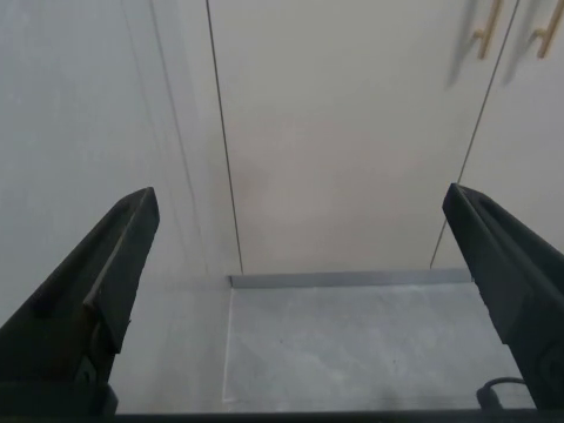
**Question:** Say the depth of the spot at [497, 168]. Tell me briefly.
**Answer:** Roughly 655 mm from the viewpoint.

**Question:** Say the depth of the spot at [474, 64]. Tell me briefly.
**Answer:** 539 mm or so.

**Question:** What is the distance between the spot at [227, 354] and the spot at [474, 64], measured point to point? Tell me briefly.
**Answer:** Somewhere around 684 mm.

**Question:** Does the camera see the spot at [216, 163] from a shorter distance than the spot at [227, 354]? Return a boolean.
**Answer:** true

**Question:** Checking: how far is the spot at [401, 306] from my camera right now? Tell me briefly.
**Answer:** Looks like 864 mm.

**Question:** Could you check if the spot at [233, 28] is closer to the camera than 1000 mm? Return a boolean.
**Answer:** true

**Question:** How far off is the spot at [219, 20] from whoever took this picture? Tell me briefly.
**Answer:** Around 479 mm.

